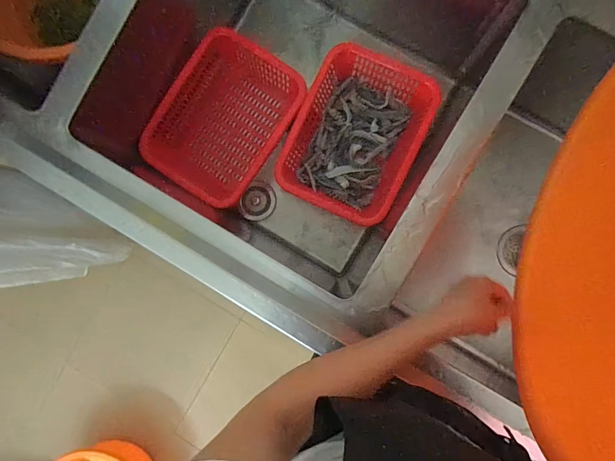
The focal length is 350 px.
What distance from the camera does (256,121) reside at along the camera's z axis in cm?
76.2

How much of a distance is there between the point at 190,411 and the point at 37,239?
0.817m

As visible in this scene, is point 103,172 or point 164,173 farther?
point 164,173

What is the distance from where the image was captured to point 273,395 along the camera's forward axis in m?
0.344

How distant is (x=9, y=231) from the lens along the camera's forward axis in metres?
0.737

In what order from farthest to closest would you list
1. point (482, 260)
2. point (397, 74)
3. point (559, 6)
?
point (482, 260), point (397, 74), point (559, 6)

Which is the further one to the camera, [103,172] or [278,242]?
[278,242]

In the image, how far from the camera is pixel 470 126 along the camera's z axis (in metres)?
0.484

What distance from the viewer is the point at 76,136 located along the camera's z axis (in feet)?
1.750

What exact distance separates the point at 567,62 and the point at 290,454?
78.1 centimetres

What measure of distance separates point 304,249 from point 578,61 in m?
0.619

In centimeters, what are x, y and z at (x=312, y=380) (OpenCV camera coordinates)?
(0.5, 15.7, 36.2)

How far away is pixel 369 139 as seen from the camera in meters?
0.729

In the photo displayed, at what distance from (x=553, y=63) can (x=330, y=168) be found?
46.1 cm

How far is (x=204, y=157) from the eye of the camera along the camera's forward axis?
29.42 inches

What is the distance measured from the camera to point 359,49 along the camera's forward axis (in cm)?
65.9

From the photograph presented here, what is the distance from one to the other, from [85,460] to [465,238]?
1.466 meters

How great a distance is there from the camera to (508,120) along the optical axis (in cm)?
72.9

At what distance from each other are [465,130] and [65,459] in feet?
5.179

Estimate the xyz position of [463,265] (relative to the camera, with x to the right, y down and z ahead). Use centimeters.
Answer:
(34.8, 7.9, 77.6)

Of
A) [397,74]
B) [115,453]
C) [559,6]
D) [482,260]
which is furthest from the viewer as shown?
[115,453]

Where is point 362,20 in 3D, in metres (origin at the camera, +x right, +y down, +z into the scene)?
(0.119, -0.452, 0.747)

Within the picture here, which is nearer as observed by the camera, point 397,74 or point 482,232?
point 397,74
